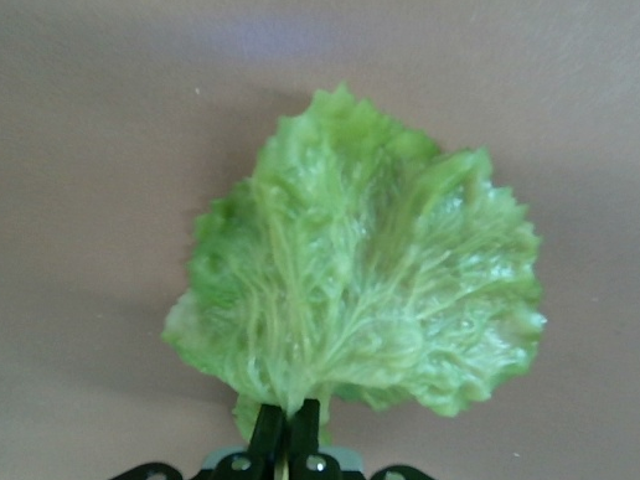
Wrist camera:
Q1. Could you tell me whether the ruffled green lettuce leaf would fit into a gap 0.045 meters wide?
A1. Nope.

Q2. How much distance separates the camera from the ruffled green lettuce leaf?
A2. 0.140 meters.

